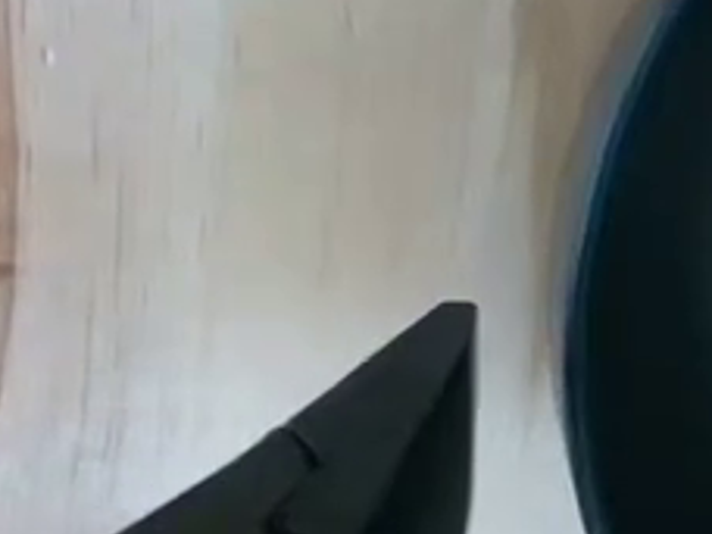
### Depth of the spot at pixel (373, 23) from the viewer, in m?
Roughly 0.174m from the viewpoint.

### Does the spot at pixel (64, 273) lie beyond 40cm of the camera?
no

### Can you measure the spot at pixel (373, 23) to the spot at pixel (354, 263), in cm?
Around 4.2cm, point to point.

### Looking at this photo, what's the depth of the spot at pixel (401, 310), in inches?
The spot at pixel (401, 310) sits about 7.3in away.

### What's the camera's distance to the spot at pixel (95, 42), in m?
Close to 0.172m.

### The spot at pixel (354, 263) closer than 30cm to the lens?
yes

